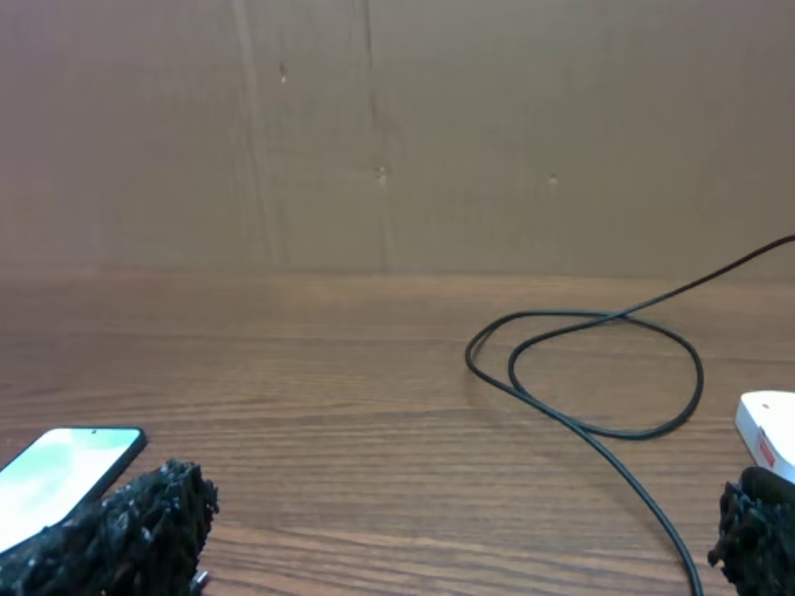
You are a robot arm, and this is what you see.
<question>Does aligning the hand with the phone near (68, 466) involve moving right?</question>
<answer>No</answer>
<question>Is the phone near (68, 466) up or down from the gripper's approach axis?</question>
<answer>You'd move down.</answer>
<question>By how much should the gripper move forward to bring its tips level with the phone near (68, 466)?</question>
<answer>0.199 metres more.</answer>
